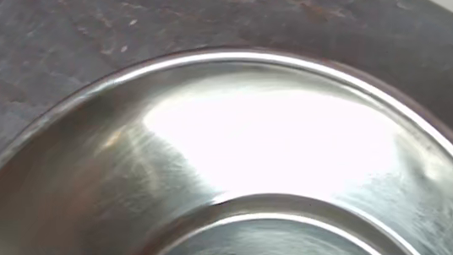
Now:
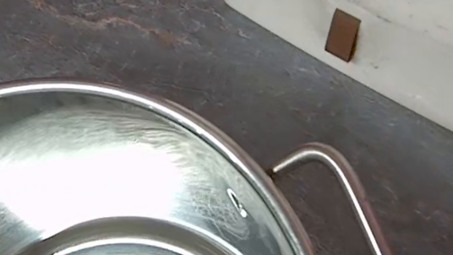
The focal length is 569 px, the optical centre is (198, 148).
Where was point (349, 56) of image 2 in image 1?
out of view
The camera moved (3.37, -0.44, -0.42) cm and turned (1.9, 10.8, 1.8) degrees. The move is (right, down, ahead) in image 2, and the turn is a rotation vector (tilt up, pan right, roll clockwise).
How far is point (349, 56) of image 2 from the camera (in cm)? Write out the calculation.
In image 1: out of view, so can't triangulate
Depth ≈ 42.0 cm
